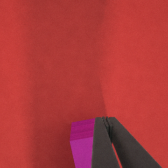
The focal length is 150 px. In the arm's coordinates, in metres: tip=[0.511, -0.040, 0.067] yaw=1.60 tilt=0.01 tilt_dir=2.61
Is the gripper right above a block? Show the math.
Block: pixel (82, 142)
Going straight down, the gripper lands at: (94, 99)
Offset right in the picture ≈ -0.018 m
Offset up in the picture ≈ -0.034 m
Picture right, in the arm's axes = (cos(yaw), sin(yaw)) = (cos(1.60), sin(1.60)) = (-0.029, 1.000)
Picture up, in the arm's axes = (-sin(yaw), cos(yaw)) = (-1.000, -0.029)
Move = offset right × picture right + offset up × picture up = -0.018 × (-0.029, 1.000) + (-0.034) × (-1.000, -0.029) = (0.035, -0.017) m
Target = tip + move = (0.511, -0.040) + (0.035, -0.017) = (0.546, -0.057) m
Length of the move = √(0.035² + (-0.017)²) = 0.039 m
Lined up (within 0.02 m)? 0.039 ≥ 0.02, so no
